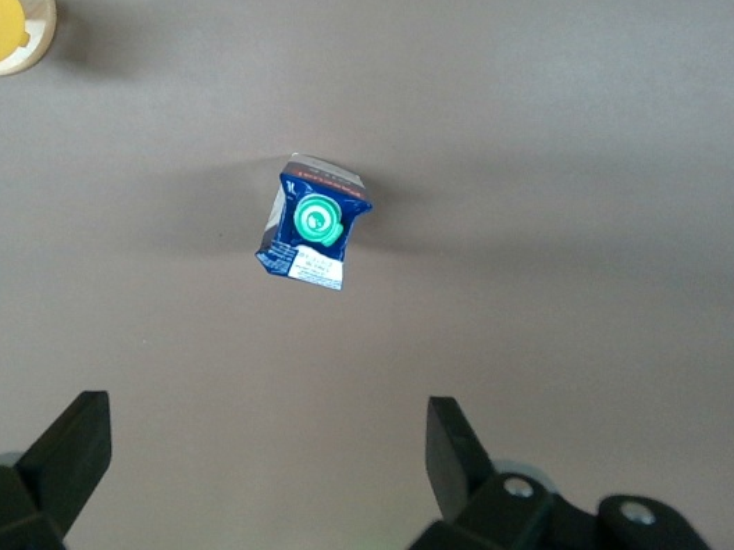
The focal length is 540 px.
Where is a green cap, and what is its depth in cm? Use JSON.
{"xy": [316, 217], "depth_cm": 37.7}
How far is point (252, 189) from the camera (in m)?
0.577
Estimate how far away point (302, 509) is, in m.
0.649
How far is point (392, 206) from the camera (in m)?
0.576
